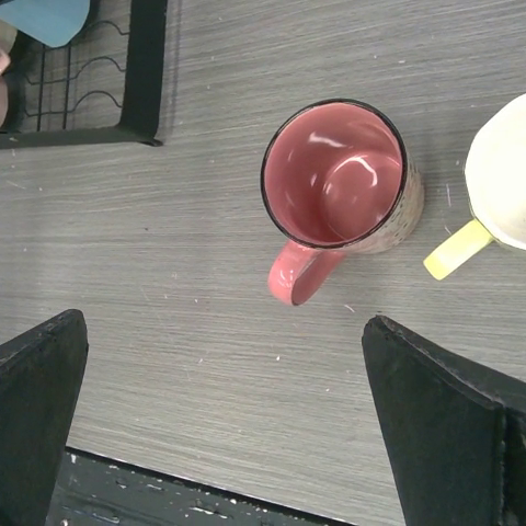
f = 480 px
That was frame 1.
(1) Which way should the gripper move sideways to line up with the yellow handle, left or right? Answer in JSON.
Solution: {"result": "right"}
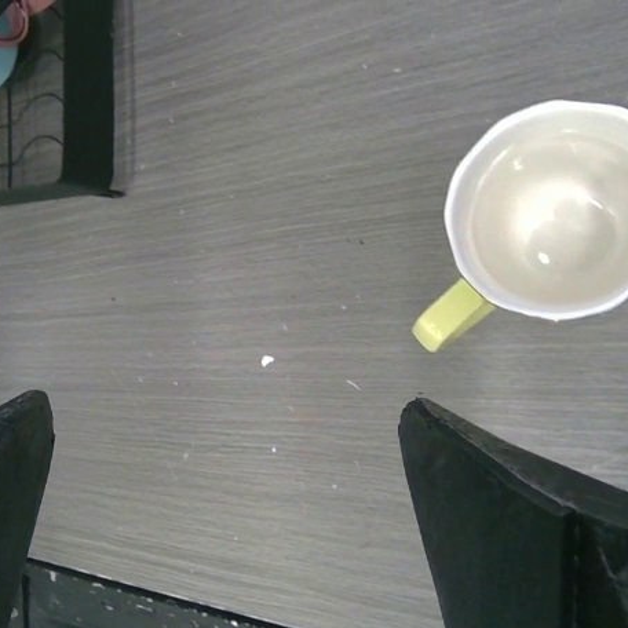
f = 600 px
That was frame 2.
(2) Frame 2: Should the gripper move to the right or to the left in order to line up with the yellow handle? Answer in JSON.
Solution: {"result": "right"}
